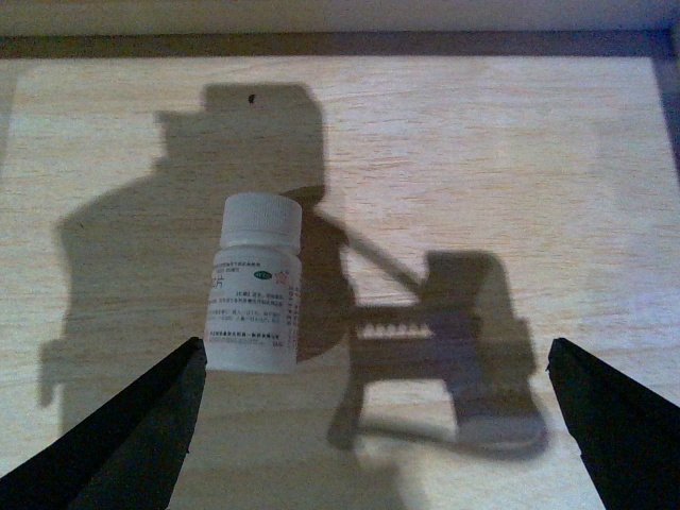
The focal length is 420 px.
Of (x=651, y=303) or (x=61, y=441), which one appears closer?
(x=61, y=441)

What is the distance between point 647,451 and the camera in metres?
0.07

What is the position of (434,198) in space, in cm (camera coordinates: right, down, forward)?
(4.1, -2.7, 18.5)

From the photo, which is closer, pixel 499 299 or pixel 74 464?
pixel 74 464

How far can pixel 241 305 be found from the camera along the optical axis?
0.14 m

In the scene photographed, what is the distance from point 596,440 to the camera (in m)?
0.09

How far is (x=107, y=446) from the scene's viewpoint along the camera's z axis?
0.217 feet

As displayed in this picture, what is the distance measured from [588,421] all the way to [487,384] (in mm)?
83

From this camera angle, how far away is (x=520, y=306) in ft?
0.57

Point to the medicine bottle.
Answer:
[256, 287]

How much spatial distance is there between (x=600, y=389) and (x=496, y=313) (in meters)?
0.09

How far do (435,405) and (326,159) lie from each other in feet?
0.37

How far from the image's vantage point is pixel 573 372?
0.302 feet

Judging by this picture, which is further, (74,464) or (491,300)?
(491,300)

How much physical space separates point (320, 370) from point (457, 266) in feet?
0.23

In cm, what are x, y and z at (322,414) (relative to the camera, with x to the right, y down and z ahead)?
(-0.7, 6.2, 16.9)

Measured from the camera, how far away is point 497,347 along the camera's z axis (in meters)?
0.17

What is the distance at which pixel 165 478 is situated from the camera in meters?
0.08
